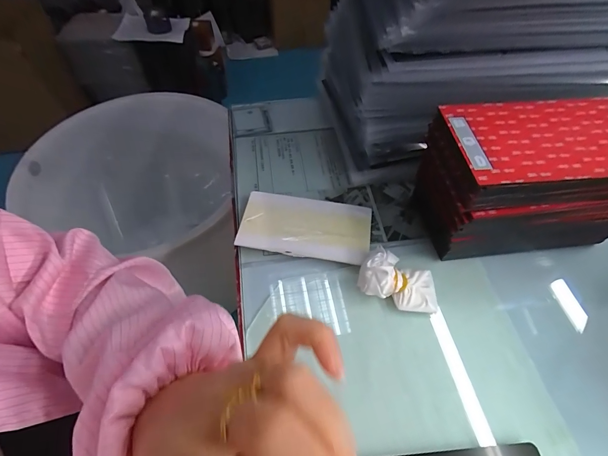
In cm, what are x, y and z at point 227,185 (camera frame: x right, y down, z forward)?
(-24.2, -13.4, 103.8)

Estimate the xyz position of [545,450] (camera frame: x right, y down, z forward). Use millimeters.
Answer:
(202, 186, 274)

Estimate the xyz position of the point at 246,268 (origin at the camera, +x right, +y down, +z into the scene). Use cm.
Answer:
(-6.5, 4.6, 37.0)

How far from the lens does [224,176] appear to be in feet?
3.388

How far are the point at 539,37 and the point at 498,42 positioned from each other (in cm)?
4.3

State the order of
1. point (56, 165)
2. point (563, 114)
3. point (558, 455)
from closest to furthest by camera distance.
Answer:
point (558, 455)
point (563, 114)
point (56, 165)

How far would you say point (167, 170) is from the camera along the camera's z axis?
102.8 cm

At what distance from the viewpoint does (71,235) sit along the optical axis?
0.945 feet

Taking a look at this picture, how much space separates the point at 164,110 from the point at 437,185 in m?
0.791

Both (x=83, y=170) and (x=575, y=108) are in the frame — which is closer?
(x=575, y=108)

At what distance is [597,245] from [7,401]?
0.583m

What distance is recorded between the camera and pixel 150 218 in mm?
1058

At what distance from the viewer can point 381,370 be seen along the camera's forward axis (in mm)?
310

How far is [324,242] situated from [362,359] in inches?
5.00

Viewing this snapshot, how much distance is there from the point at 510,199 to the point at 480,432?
7.89 inches

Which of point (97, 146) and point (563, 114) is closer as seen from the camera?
point (563, 114)

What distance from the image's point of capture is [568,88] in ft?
1.192

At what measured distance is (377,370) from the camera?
0.309 meters

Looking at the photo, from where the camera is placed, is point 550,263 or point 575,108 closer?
point 575,108

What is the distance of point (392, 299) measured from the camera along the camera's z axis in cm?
34.1

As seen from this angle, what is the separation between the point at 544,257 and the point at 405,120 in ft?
0.842

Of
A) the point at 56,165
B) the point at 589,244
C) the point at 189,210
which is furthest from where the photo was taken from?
the point at 189,210

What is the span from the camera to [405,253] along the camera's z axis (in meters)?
0.382
